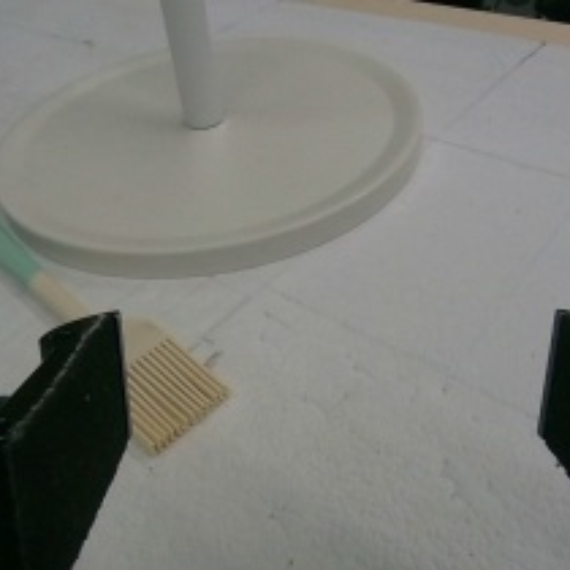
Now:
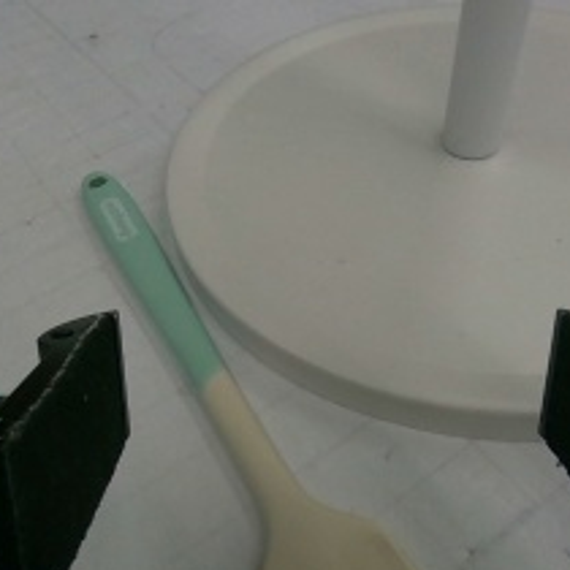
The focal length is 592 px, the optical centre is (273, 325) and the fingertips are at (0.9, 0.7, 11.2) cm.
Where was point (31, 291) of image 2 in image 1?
out of view
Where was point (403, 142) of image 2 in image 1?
[159, 127]
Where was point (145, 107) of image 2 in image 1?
out of view
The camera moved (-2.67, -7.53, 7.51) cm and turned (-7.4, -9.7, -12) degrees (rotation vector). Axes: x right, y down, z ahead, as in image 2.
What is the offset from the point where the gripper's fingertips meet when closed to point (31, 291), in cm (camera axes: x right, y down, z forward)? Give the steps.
In image 1: out of view, so can't triangulate
Depth ~ 18.7 cm
Right of the camera = (x - centre x) * depth / focal length = (31 - 273) * 18.7 / 592 = -7.6 cm
Down from the camera = (y - centre y) * depth / focal length = (291 - 325) * 18.7 / 592 = -1.1 cm
Offset = (right, down, depth) - fingertips = (-7.6, -1.1, 18.7) - (0.9, 0.7, 11.2) = (-8.5, -1.8, 7.5) cm
If I closed now, would that point be between the fingertips? no
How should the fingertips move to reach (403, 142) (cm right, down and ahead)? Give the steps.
In image 1: (159, 127)
Lens distortion: small
Corrected for the turn = (159, 127) rotated by (7.4, 9.7, 12) degrees = (310, 31)
Disparity in y = 31 - 142 = -111 px
Pixels from centre = 31 - 325 = -294 px
Depth = (focal length * move down - pixels from centre * move ahead) / disparity = (592 * (-7.53) - (-294) * 7.51) / (-111) = (-4457.76 - (-2207.94)) / (-111) = -2249.82 / (-111) = 20.3 cm
Right of the camera = (x - centre x) * depth / focal length = (403 - 273) * 20.3 / 592 = 4.5 cm
Down from the camera = (y - centre y) * depth / focal length = (142 - 325) * 20.3 / 592 = -6.3 cm
Offset = (right, down, depth) - fingertips = (4.5, -6.3, 20.3) - (0.9, 0.7, 11.2) = (3.6, -7.0, 9.1) cm
If I closed now, would that point be between the fingertips? no
